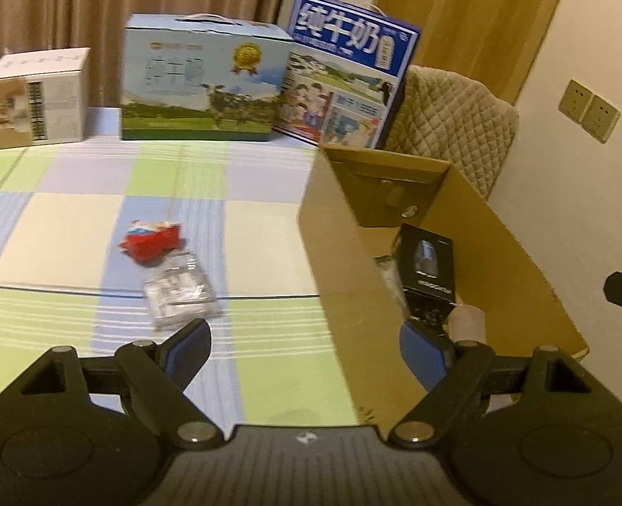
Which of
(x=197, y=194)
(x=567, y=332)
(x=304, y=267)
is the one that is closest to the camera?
(x=567, y=332)

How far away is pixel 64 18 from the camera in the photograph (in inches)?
37.78

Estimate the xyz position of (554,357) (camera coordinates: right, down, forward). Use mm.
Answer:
(64, 28, 80)

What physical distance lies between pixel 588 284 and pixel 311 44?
0.784 meters

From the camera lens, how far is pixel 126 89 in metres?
0.495

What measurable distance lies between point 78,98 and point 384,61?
50.7 centimetres

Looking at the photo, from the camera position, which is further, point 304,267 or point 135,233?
point 304,267

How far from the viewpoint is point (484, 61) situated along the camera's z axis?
0.744m

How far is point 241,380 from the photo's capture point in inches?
13.18

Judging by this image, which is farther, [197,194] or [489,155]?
[489,155]

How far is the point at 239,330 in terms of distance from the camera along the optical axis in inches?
14.79

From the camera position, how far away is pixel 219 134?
2.024 ft

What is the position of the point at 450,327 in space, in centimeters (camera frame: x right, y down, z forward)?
(16.7, 9.0, 41.9)

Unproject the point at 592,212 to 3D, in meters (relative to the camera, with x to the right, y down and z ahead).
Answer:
(0.645, -0.083, 0.669)

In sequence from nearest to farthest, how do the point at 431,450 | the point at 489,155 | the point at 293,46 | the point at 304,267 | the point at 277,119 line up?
the point at 431,450
the point at 304,267
the point at 293,46
the point at 277,119
the point at 489,155

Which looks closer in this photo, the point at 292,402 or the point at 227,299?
the point at 292,402

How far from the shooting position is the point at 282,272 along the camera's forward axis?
0.450 m

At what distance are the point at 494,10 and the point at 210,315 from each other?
33.77 inches

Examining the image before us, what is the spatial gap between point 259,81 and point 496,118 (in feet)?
2.011

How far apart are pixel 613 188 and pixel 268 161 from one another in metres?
0.742

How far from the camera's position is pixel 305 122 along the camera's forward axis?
0.673 metres

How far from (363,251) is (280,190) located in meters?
0.279

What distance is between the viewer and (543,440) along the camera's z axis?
5.2 centimetres
